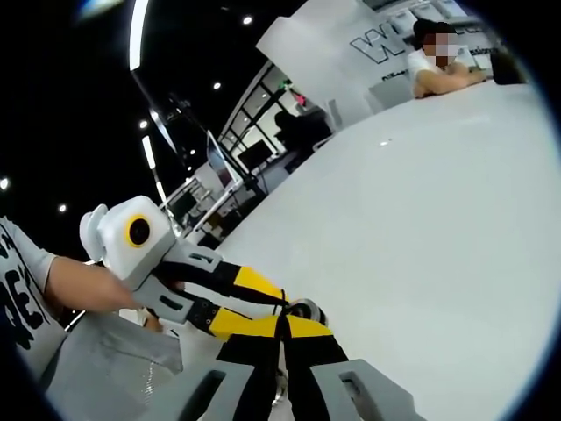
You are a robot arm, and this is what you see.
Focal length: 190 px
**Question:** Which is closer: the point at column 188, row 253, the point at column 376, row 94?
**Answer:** point at column 188, row 253

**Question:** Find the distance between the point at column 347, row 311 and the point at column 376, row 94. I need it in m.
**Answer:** 1.534

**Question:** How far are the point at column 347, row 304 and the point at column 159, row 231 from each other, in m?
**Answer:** 0.169

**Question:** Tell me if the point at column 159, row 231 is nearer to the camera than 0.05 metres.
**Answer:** no

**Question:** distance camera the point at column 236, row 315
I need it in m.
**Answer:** 0.122

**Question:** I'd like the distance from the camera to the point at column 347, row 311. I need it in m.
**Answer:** 0.131

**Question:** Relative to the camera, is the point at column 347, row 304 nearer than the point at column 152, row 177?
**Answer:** yes

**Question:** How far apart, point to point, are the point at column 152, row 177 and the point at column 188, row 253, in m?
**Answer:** 4.338

